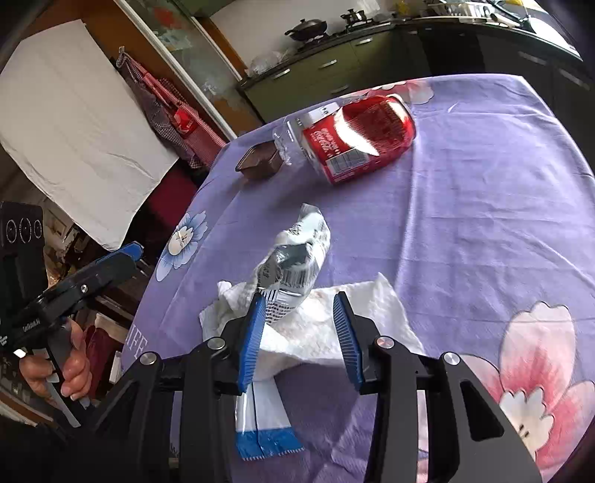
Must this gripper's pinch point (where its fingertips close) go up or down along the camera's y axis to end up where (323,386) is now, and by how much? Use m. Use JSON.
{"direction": "down", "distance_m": 0.047}

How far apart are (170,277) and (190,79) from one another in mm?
1204

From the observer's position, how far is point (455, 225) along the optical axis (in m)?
0.131

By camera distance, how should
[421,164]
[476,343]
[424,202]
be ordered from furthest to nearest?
1. [421,164]
2. [424,202]
3. [476,343]

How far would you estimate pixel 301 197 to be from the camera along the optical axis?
23.5cm

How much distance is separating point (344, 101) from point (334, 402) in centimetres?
37.4

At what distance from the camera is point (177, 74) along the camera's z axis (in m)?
0.866

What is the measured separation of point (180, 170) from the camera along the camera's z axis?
4.405ft

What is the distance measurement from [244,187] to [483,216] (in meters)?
0.291

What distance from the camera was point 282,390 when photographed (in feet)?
0.413

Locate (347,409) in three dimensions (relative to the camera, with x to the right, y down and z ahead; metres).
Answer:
(0.028, 0.091, 0.101)

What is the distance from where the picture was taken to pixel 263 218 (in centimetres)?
24.7

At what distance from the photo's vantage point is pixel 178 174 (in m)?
1.321

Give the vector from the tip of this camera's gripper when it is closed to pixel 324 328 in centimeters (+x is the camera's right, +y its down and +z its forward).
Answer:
(1.6, 1.4, 0.2)

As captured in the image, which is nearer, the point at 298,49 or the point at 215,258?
the point at 215,258

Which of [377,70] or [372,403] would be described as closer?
[372,403]

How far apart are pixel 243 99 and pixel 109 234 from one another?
1340 mm

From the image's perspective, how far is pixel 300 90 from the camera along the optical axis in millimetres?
1412

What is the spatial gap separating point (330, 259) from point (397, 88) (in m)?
0.277

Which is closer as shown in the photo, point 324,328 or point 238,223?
point 324,328

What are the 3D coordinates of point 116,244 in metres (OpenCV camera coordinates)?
(-0.815, -0.001, 0.810)

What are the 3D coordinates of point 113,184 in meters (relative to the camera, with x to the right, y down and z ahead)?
(-0.880, -0.293, 0.826)

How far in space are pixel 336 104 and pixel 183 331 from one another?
11.75 inches

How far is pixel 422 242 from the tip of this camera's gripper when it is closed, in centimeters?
9.3

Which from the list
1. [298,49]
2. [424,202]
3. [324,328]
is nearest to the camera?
[324,328]

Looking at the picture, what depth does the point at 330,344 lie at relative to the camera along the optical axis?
0.123 metres

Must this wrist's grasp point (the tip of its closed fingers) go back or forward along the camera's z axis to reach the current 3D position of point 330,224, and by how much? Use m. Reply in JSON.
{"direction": "forward", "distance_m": 0.063}
